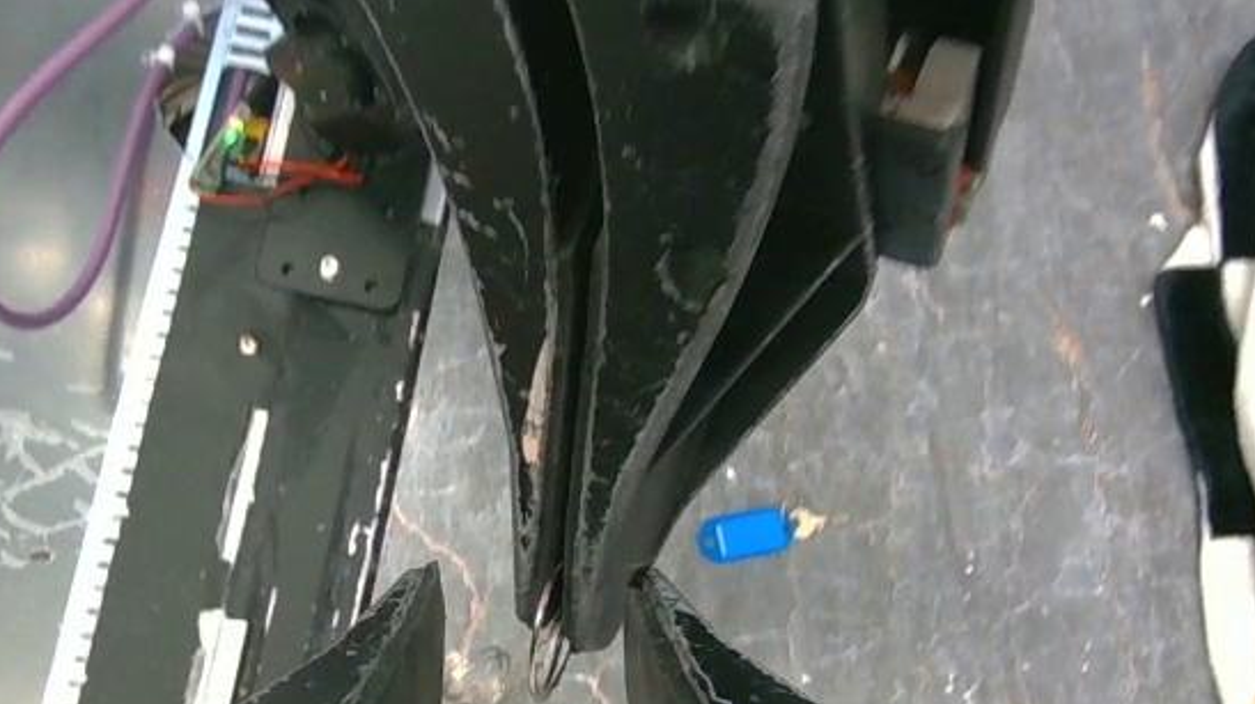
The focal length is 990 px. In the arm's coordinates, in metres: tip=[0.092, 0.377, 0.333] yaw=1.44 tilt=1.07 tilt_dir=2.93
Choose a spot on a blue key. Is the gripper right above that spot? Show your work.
Blue key: pixel (739, 535)
Going straight down, the gripper lands at: (526, 590)
Error right in the image ≈ 0.141 m
Error up in the image ≈ 0.047 m
Image right, in the arm's axes = (cos(yaw), sin(yaw)) = (cos(1.44), sin(1.44)) = (0.130, 0.991)
Image up, in the arm's axes = (-sin(yaw), cos(yaw)) = (-0.991, 0.130)
Move = error right × image right + error up × image up = 0.141 × (0.130, 0.991) + 0.047 × (-0.991, 0.130) = (-0.028, 0.146) m
Target = tip + move = (0.092, 0.377) + (-0.028, 0.146) = (0.064, 0.523) m
Distance to move = √((-0.028)² + 0.146²) = 0.149 m
Lined up (within 0.02 m)? 0.149 ≥ 0.02, so no
